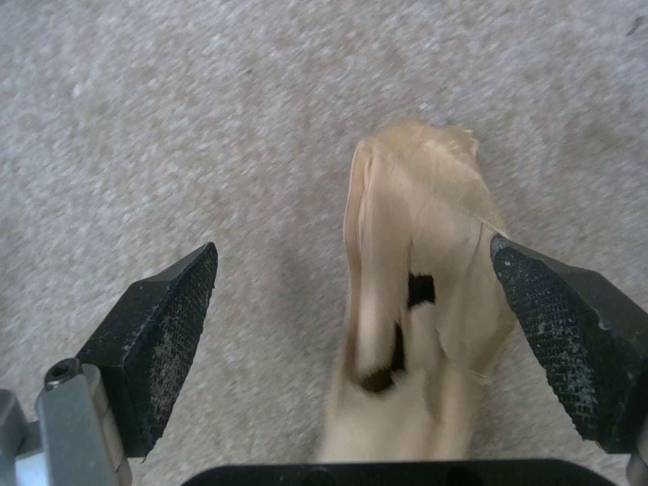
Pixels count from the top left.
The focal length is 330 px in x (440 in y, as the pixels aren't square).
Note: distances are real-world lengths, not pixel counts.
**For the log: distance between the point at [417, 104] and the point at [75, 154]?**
Straight line: 19.9 centimeters.

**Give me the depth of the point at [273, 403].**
About 19.1 centimeters from the camera.

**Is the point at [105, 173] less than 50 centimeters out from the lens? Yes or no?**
yes

